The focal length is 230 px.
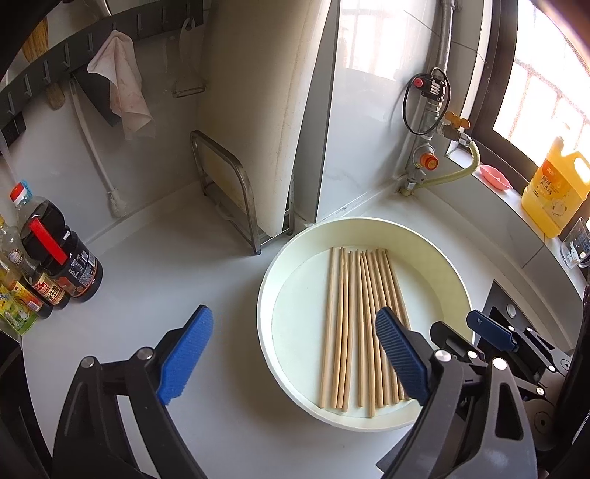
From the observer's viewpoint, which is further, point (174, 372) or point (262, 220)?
point (262, 220)

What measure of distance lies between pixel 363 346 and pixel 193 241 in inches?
13.38

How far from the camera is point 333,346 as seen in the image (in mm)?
265

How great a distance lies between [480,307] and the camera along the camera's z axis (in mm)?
318

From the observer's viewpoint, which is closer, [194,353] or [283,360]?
[194,353]

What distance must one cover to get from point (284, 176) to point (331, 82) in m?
0.123

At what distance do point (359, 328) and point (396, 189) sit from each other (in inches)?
14.40

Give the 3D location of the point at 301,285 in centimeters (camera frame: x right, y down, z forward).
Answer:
(1.0, 5.5, 31.9)

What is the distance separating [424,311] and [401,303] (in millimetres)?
46

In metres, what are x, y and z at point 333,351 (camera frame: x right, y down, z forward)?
(0.050, 0.132, 0.261)

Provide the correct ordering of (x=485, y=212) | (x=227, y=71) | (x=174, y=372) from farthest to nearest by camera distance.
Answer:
(x=485, y=212) → (x=227, y=71) → (x=174, y=372)

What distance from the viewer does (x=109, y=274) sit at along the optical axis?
33.6cm

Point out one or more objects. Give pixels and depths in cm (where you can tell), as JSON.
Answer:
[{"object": "round white tray", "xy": [435, 251], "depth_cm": 30.0}, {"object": "metal rack", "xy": [236, 192]}, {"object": "yellow detergent jug", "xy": [557, 192]}]

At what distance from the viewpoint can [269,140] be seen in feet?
0.741

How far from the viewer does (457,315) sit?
25.6 cm

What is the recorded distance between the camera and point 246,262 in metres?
0.372

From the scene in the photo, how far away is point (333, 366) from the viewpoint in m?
0.248

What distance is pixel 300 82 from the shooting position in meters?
0.171
